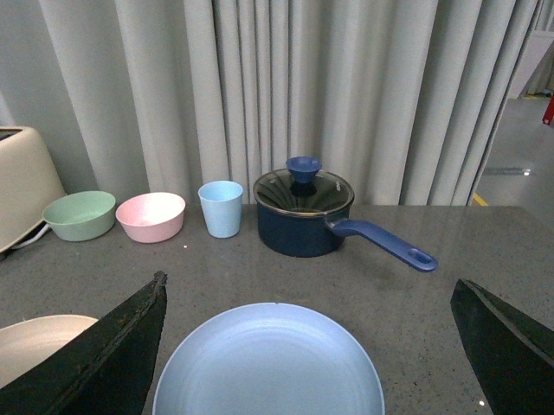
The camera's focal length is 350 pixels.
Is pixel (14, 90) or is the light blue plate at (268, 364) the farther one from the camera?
Pixel (14, 90).
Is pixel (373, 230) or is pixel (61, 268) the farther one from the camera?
Pixel (61, 268).
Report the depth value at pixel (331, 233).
~55.6 centimetres.
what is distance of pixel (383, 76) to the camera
~63.4 centimetres.
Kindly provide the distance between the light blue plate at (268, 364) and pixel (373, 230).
~22.0 centimetres.
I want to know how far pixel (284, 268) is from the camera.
~55.4 centimetres.
